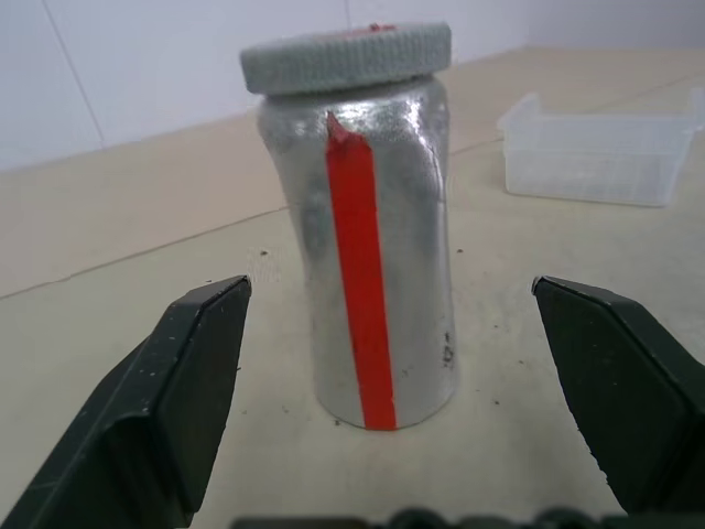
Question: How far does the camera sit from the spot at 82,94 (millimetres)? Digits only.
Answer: 518

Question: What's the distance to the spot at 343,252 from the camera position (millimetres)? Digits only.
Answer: 105

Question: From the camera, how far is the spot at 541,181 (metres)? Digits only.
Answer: 0.26

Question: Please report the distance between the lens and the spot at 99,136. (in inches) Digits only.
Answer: 21

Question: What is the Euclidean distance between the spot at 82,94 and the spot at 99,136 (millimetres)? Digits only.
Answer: 51

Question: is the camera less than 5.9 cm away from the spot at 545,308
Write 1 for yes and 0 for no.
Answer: 0

